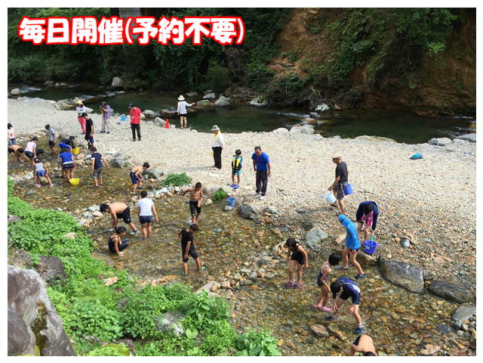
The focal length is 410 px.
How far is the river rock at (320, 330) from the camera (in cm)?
832.8
